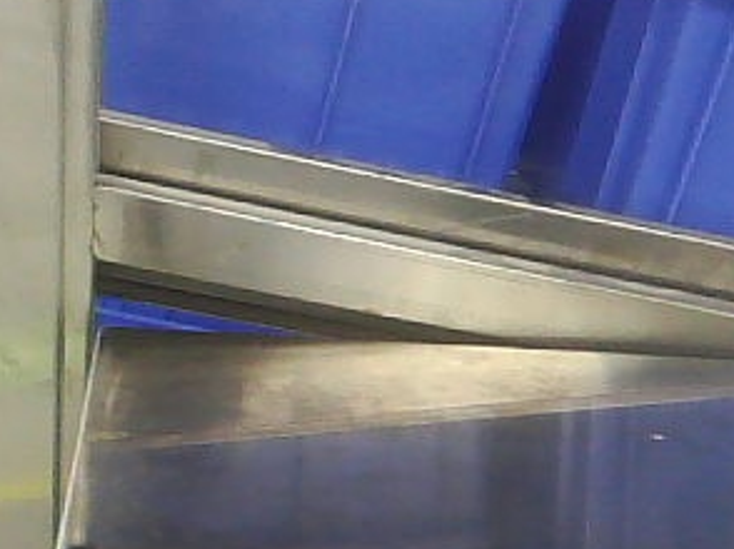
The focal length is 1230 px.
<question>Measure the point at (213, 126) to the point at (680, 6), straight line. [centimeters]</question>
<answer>roughly 27.2 cm</answer>
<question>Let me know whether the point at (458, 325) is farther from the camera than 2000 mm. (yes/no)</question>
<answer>no</answer>
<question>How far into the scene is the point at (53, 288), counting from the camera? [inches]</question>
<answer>About 24.1 in from the camera.</answer>
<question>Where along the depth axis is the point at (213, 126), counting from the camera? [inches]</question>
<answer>I'd estimate 30.0 in.</answer>
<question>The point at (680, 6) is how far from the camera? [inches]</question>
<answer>Roughly 28.3 in.</answer>
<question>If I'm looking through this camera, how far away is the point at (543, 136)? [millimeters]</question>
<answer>That's 846 mm.</answer>
